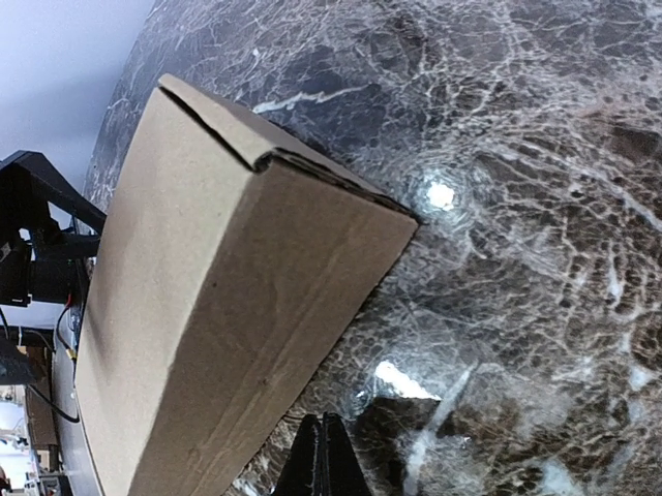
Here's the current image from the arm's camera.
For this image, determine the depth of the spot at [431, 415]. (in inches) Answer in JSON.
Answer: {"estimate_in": 3.3}
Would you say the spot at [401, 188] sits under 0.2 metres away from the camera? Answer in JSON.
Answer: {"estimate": true}
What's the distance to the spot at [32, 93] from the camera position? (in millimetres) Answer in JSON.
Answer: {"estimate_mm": 401}
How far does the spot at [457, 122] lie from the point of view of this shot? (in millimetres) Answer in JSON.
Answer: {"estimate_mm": 90}
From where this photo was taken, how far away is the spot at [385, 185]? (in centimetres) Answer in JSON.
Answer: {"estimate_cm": 10.4}
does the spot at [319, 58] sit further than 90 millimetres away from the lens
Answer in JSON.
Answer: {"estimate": true}
